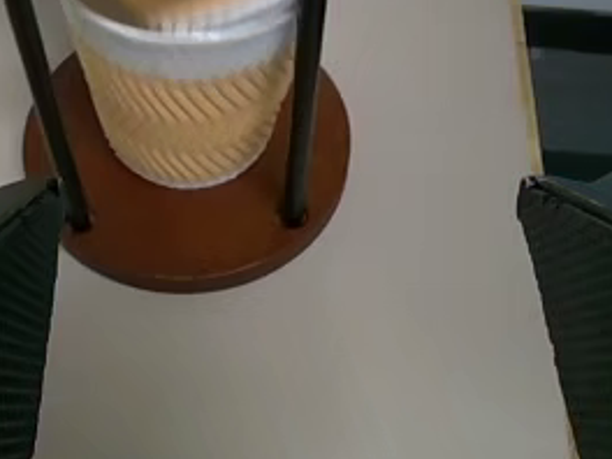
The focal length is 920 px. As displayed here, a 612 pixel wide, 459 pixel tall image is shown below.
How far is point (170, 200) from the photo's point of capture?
0.27 metres

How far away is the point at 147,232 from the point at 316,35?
0.09 metres

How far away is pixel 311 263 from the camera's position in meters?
0.27

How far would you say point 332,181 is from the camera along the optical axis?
10.94 inches

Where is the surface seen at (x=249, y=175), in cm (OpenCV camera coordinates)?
(-1.7, -1.7, 27.7)

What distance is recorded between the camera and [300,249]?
0.27 meters

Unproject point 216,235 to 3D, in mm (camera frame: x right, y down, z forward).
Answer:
(-26, 2, 266)

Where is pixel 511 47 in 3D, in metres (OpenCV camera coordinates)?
(0.071, -0.064, 0.322)

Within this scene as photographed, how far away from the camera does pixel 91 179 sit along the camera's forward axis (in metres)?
0.27

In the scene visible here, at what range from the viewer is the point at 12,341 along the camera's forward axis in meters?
0.08

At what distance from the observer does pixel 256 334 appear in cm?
25.8

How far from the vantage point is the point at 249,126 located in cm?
24.4

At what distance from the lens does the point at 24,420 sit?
84 mm

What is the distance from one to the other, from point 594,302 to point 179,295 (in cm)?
18.3

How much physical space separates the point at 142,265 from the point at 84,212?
0.88 inches

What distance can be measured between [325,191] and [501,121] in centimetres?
6.8
